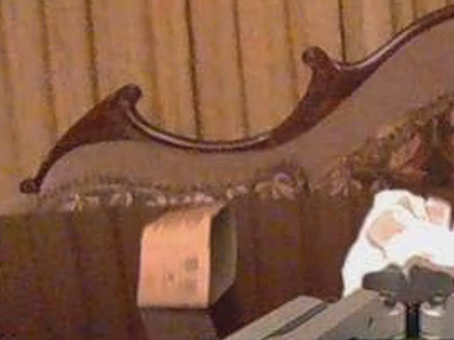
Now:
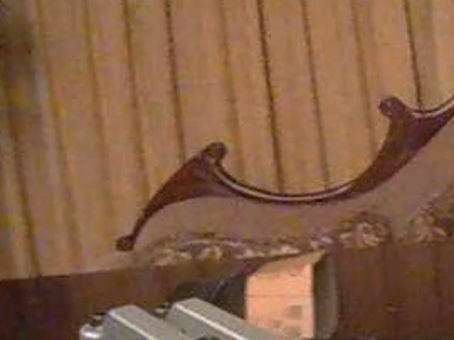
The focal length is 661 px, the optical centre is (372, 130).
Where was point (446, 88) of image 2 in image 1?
[371, 41]
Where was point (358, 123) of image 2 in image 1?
[281, 72]
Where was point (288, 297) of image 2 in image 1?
[185, 248]
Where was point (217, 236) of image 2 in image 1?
[129, 182]
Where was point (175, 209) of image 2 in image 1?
[85, 152]
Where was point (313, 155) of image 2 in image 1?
[233, 103]
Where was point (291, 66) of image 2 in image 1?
[214, 10]
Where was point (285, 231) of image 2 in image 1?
[200, 179]
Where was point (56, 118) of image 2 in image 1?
out of view
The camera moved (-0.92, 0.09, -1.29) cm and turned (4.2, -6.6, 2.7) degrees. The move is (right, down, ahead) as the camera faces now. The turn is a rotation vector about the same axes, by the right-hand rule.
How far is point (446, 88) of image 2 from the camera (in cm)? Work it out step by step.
Same point in image 1: (371, 41)
Lens distortion: small
Corrected for the turn = (371, 41) rotated by (-4.2, 6.6, -2.7) degrees = (444, 88)
Parallax in x = 444 − 446 = -2 px, too small to triangulate
Depth ≈ 242.9 cm
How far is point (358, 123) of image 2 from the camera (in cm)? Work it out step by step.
Same point in image 1: (281, 72)
Lens distortion: small
Corrected for the turn = (281, 72) rotated by (-4.2, 6.6, -2.7) degrees = (356, 123)
Parallax in x = 356 − 358 = -2 px, too small to triangulate
Depth ≈ 250.1 cm
